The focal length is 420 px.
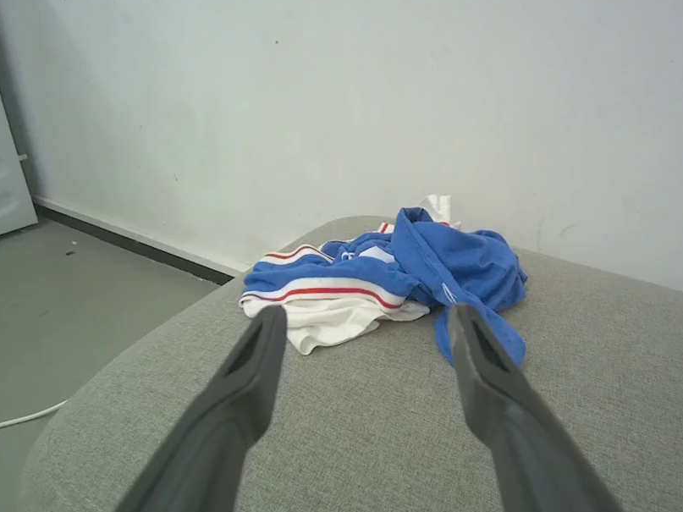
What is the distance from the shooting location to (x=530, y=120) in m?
0.603

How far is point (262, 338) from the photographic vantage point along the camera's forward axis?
9.1 centimetres

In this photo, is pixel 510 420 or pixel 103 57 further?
pixel 103 57

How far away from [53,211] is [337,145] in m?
1.160

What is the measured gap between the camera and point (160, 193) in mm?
1127

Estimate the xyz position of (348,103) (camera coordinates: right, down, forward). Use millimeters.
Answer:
(12, -270, 747)

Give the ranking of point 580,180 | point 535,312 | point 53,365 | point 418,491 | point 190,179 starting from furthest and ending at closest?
point 190,179
point 53,365
point 580,180
point 535,312
point 418,491

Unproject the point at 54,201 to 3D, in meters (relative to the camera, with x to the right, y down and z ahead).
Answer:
(-0.928, -0.175, 1.427)

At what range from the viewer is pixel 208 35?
84.1 centimetres

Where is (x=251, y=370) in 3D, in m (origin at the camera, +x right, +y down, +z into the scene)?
(-0.017, 0.022, 0.082)

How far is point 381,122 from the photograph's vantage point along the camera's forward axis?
0.728 metres

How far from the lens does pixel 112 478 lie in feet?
0.884

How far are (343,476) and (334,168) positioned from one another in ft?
2.108

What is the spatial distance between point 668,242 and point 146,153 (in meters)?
1.118

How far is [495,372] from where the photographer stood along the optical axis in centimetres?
7.8

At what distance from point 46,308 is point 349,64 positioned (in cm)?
95.3

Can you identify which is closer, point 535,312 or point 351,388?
point 351,388

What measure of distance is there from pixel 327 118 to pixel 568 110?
0.412 metres

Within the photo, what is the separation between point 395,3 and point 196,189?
0.639 metres

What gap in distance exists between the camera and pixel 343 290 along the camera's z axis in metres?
0.371

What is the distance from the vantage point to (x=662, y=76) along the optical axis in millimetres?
497

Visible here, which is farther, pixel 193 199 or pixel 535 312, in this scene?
pixel 193 199

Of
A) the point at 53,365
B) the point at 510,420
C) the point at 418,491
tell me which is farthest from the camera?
the point at 53,365
